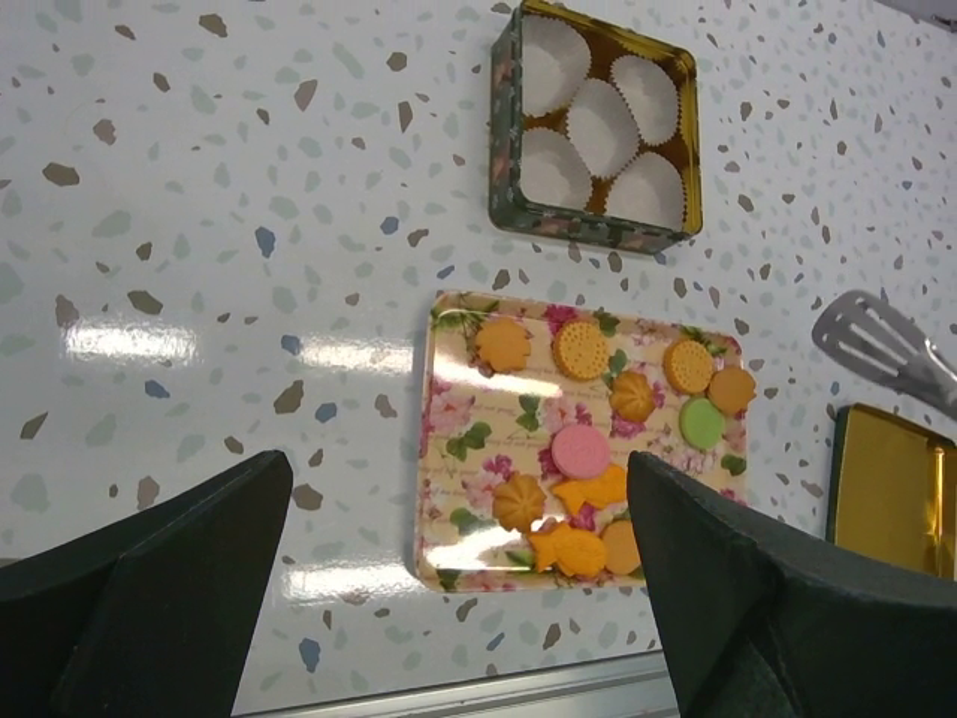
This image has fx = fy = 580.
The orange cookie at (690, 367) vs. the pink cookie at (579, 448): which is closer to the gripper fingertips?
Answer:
The pink cookie.
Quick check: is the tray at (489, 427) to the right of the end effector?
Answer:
Yes.
